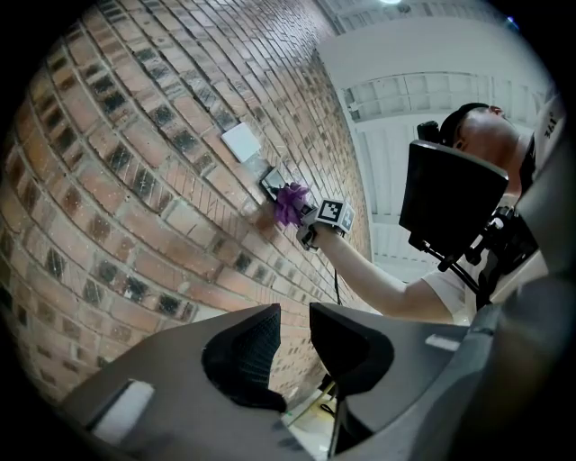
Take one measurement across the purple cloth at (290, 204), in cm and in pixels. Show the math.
True span ≈ 14.5 cm
Edge pixels: (286, 225), (295, 182)
Span in the image = √((295 - 286)² + (225 - 182)²) = 44 px
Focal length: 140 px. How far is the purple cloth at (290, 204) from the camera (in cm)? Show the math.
Depth = focal length · true span / span in the image = 140 · 14.5 / 44 = 46.1 cm
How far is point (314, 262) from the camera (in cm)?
66.6
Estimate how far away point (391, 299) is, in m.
0.244
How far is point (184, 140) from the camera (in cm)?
21.9
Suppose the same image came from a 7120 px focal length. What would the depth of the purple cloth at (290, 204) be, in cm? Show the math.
Depth = focal length · true span / span in the image = 7120 · 14.5 / 44 = 2346.4 cm
